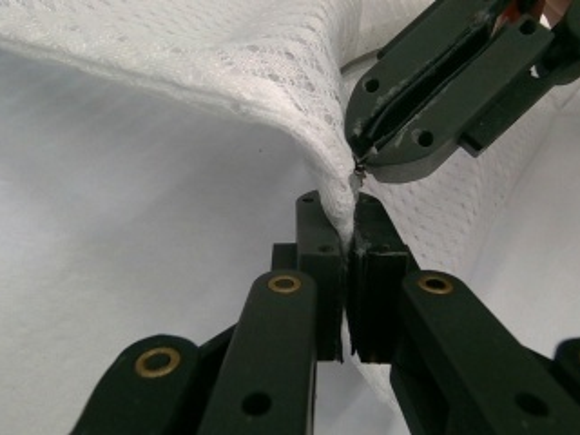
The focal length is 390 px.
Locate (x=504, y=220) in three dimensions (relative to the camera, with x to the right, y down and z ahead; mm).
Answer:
(103, 1, 187)

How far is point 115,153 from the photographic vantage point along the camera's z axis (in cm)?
13.0

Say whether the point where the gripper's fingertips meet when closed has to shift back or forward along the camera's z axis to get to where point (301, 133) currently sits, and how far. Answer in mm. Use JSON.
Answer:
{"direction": "back", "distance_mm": 33}

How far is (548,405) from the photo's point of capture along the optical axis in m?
0.04

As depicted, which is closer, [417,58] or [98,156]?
[417,58]

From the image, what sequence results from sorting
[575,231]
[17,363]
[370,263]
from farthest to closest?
[575,231]
[17,363]
[370,263]

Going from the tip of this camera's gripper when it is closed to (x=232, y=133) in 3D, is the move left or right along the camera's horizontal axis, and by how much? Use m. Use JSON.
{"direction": "left", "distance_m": 0.033}

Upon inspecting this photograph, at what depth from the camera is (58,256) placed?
114mm

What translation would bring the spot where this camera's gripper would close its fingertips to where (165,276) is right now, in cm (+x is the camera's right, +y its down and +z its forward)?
(-5.0, 1.6, 1.1)

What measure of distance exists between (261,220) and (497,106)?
8.2 centimetres

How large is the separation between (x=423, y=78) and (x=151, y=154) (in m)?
0.09

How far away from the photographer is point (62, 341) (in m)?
0.11

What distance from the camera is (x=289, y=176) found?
0.15m

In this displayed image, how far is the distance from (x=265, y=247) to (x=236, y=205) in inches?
0.70

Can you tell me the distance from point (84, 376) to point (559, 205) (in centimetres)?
22.7

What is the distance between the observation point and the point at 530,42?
7.8 cm

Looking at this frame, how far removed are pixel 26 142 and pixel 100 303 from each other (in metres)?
0.06

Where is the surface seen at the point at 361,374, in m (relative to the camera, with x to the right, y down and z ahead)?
(0.024, 0.053, 0.132)

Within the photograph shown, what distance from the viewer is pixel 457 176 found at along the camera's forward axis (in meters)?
0.18

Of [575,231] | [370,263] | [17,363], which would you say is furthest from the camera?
[575,231]

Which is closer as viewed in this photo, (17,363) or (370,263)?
(370,263)

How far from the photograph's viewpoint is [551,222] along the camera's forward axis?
19.9 cm

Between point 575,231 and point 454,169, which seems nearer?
point 454,169

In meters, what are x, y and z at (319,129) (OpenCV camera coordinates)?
(0.006, -0.017, 0.078)

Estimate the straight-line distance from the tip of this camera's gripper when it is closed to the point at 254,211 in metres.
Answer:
0.04

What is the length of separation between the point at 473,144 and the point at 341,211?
32 mm

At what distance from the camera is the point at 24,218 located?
0.11 metres
